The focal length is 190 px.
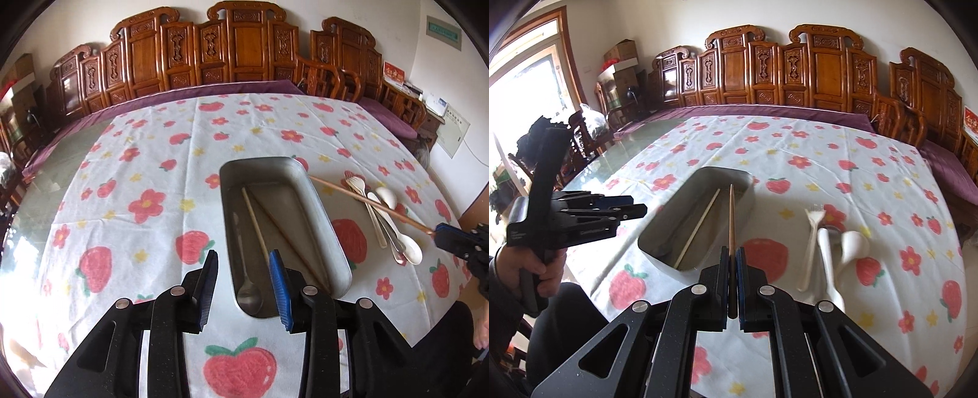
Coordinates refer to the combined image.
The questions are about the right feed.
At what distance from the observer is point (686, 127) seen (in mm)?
733

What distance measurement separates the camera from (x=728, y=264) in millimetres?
102

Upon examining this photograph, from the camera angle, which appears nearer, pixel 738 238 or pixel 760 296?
pixel 760 296

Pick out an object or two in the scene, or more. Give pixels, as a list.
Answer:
- brown chopstick (732, 220)

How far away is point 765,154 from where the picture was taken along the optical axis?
472 mm

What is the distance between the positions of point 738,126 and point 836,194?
0.450 meters

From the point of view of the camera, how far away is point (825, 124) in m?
0.585

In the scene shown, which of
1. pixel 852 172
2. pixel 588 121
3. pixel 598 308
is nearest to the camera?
pixel 598 308

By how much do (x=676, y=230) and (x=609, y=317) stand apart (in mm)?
200

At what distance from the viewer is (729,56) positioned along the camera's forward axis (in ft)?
3.708

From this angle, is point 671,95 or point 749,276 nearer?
point 749,276

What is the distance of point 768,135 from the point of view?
55.8 cm

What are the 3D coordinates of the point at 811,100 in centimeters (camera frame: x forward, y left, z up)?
(105.8, -53.7, 72.0)

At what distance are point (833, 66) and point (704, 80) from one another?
1.037m

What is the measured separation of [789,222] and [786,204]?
41 millimetres

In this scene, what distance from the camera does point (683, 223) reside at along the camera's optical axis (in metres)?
0.340

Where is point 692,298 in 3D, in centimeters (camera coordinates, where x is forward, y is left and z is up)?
(7.2, 1.7, -3.9)

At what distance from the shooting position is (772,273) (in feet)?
0.814
